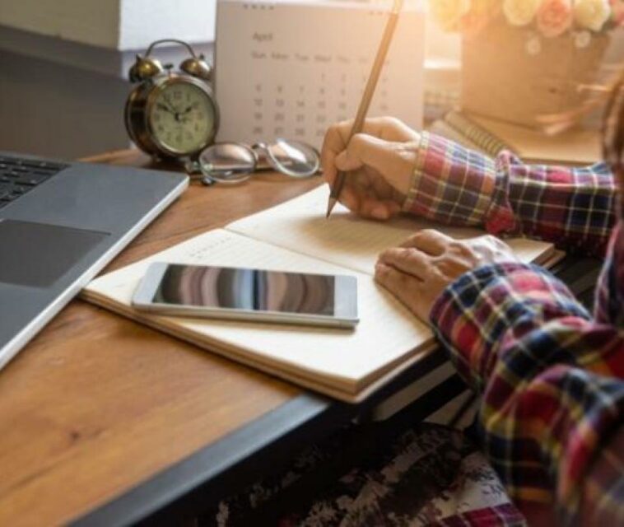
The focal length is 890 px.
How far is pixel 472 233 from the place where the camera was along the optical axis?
3.05ft

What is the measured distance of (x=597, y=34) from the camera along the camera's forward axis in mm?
1243

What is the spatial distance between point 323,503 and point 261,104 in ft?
1.79

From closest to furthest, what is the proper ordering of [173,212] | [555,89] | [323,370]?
[323,370] → [173,212] → [555,89]

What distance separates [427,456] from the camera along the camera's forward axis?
927mm

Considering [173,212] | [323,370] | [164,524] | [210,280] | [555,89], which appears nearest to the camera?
[164,524]

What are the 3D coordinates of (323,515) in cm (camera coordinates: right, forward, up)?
(1, 85, -24)

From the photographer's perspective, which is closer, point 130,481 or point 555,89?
point 130,481

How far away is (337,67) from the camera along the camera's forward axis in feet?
3.84

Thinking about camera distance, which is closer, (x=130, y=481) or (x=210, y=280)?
(x=130, y=481)

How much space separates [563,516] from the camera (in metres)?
0.54

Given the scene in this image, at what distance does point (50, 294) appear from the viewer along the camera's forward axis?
2.38ft

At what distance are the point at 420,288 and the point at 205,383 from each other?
8.3 inches

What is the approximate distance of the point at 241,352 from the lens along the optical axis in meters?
0.66

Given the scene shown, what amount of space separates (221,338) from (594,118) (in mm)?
911

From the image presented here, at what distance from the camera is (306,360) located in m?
0.64

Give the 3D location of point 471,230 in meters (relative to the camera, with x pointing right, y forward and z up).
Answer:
(0.17, 0.94, 0.04)

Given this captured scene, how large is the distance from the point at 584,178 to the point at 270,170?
0.39 meters

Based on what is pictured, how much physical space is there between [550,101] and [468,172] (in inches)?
16.2

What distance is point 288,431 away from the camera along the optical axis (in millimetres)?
581

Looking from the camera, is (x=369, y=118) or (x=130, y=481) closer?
(x=130, y=481)

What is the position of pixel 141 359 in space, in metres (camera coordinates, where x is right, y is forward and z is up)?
(-0.13, 0.67, -0.07)

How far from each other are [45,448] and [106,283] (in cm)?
23
